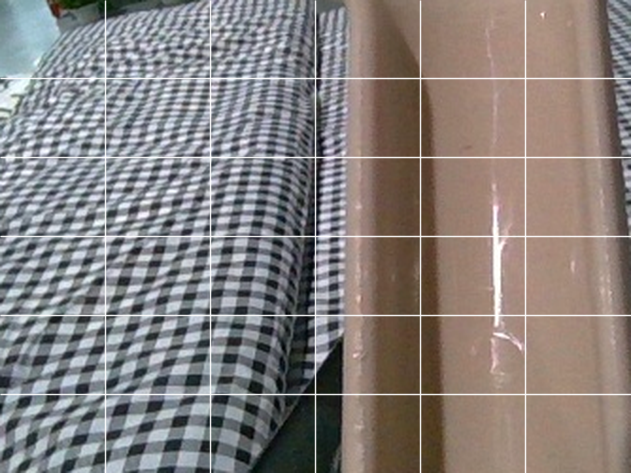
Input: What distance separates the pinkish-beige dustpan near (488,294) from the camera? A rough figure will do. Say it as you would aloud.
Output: Eight centimetres
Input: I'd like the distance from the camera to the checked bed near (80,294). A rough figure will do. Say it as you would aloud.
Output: Sixty-six centimetres
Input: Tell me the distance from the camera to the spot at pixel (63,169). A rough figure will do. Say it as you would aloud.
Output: Ninety centimetres
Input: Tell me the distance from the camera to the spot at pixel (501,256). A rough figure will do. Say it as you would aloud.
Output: Eight centimetres
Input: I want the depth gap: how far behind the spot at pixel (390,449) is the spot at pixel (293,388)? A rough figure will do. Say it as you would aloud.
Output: Fifty-three centimetres
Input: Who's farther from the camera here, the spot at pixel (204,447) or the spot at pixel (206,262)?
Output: The spot at pixel (206,262)
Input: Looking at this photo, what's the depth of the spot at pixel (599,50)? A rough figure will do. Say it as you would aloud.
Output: Eight centimetres
